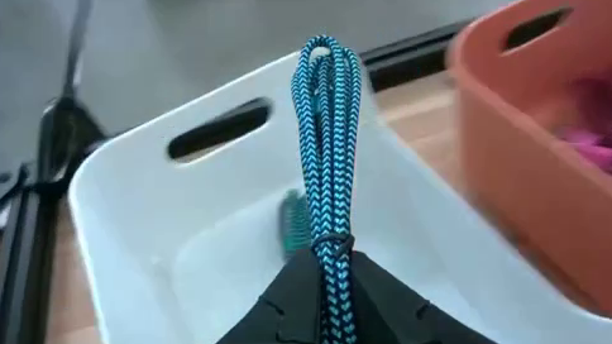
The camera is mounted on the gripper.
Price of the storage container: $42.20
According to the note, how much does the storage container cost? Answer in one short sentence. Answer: The storage container costs $42.20.
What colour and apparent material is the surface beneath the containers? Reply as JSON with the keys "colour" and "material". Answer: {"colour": "light brown", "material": "wood"}
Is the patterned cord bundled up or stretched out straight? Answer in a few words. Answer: Bundled up in loops
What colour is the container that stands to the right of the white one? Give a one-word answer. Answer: Orange
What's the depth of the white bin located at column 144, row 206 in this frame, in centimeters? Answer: Approx. 19.7 cm.
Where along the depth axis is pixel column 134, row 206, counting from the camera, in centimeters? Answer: Approx. 19.3 cm.
